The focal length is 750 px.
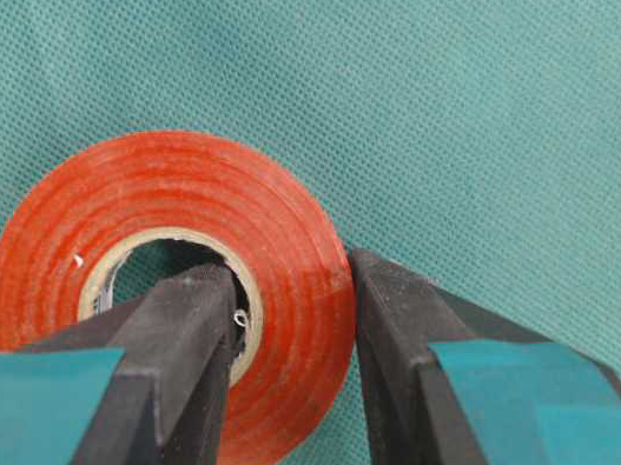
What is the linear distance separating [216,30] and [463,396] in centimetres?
9.8

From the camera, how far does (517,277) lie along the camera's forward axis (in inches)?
6.40

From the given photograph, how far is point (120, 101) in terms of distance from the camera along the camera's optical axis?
15.2 centimetres

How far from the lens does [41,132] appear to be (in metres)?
0.152

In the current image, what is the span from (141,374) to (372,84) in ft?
0.295

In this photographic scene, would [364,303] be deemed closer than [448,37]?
Yes

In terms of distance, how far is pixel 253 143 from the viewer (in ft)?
0.507

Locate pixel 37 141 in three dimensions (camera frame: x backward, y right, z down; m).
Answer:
(-0.152, -0.056, -0.019)

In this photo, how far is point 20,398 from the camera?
0.255 feet

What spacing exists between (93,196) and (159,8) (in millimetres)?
42

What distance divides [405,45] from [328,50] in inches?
0.62

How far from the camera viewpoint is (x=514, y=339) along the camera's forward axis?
0.103m

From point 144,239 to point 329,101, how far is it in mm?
48

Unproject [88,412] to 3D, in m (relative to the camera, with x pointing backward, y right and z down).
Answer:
(-0.076, -0.023, 0.019)

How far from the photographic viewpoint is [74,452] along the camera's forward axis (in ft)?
0.230

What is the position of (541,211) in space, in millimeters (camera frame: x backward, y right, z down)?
(-161, 49, -4)

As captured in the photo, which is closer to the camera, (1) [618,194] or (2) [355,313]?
(2) [355,313]

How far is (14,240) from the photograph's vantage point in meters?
0.134

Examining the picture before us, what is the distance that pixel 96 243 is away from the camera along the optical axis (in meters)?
0.134
